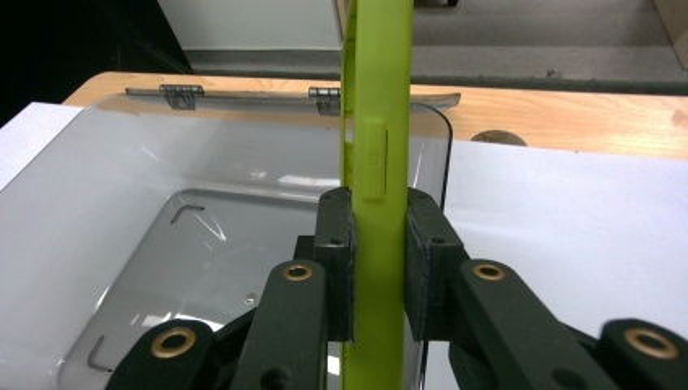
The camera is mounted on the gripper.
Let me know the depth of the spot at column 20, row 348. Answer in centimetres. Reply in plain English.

It's 20.2cm away.

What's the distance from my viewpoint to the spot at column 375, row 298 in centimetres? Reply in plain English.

It's about 9.2cm away.

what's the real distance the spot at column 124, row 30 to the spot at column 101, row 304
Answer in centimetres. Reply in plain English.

About 131.0cm apart.

